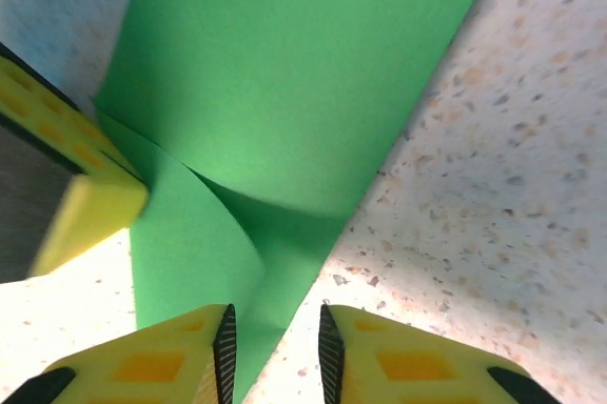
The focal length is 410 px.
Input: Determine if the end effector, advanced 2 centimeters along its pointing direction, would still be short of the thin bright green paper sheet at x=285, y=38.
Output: yes
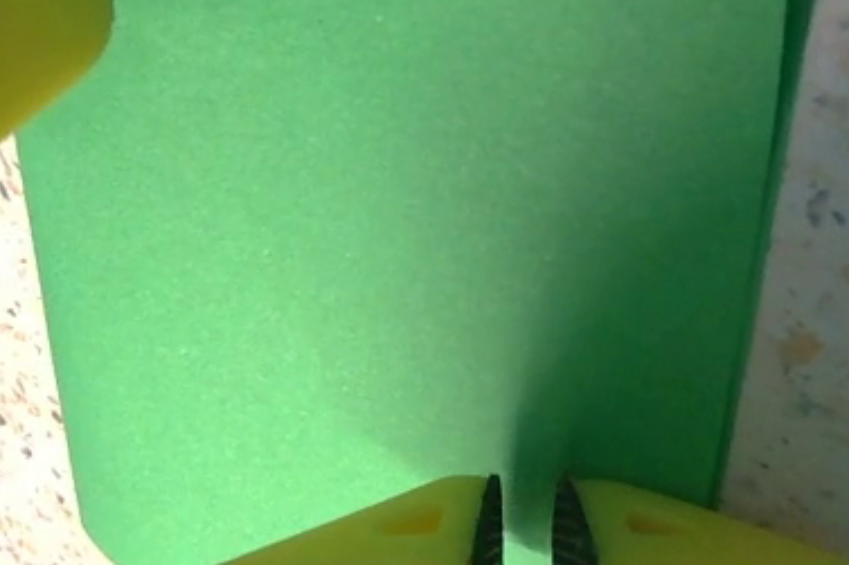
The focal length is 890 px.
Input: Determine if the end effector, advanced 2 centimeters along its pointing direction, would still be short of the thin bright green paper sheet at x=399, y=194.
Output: no
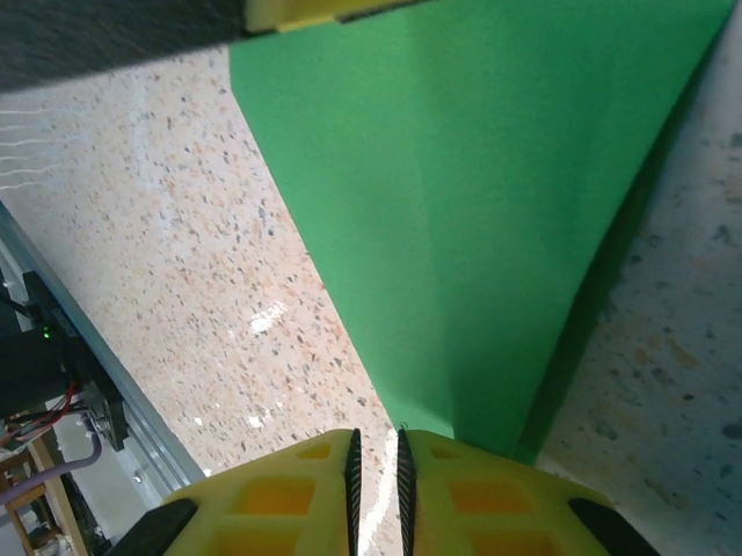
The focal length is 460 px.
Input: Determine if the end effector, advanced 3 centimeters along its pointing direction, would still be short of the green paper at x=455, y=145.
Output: no
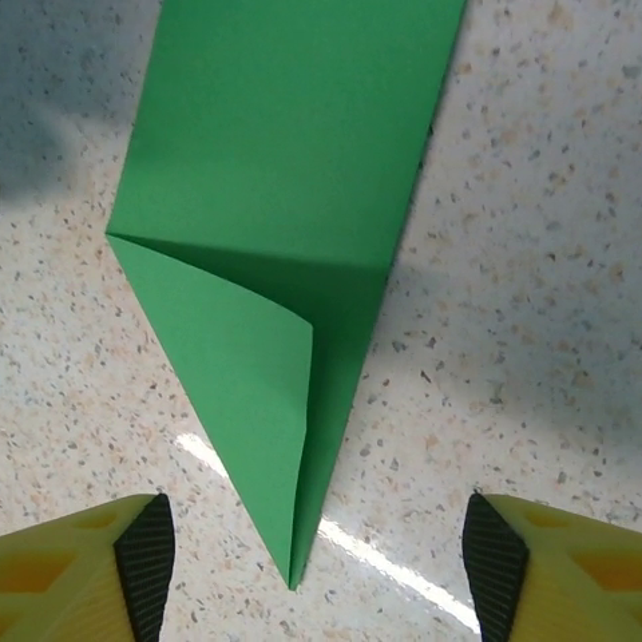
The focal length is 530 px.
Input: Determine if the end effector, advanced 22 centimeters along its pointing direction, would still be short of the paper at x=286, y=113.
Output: no
